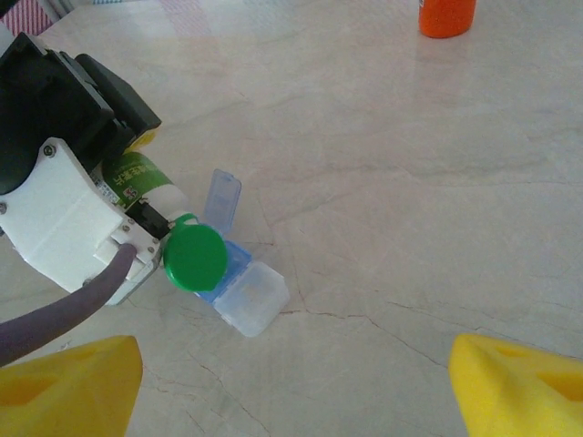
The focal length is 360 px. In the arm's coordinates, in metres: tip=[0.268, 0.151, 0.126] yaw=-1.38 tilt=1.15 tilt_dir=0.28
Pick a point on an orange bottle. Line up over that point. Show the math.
Orange bottle: pixel (444, 18)
Spot straight below the gripper: (338, 429)
Error right in the picture ≈ 0.141 m
Error up in the picture ≈ 0.341 m
Picture right, in the arm's axes = (cos(yaw), sin(yaw)) = (cos(-1.38), sin(-1.38)) = (0.190, -0.982)
Picture up, in the arm's axes = (-sin(yaw), cos(yaw)) = (0.982, 0.190)
Move = error right · picture right + error up · picture up = 0.141 · (0.190, -0.982) + 0.341 · (0.982, 0.190) = (0.362, -0.074) m
Target = tip + move = (0.268, 0.151) + (0.362, -0.074) = (0.630, 0.077) m
Length of the move = √(0.362² + (-0.074)²) = 0.369 m
Lined up before moving (within 0.02 m)? 0.369 ≥ 0.02, so no
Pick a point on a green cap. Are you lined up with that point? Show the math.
Green cap: pixel (195, 250)
Spot straight below the gripper: (338, 429)
Error right in the picture ≈ -0.065 m
Error up in the picture ≈ 0.080 m
Picture right, in the arm's axes = (cos(yaw), sin(yaw)) = (cos(-1.38), sin(-1.38)) = (0.190, -0.982)
Picture up, in the arm's axes = (-sin(yaw), cos(yaw)) = (0.982, 0.190)
Move = error right · picture right + error up · picture up = -0.065 · (0.190, -0.982) + 0.080 · (0.982, 0.190) = (0.066, 0.079) m
Target = tip + move = (0.268, 0.151) + (0.066, 0.079) = (0.334, 0.230) m
Length of the move = √(0.066² + 0.079²) = 0.103 m
Lined up (within 0.02 m)? 0.103 ≥ 0.02, so no
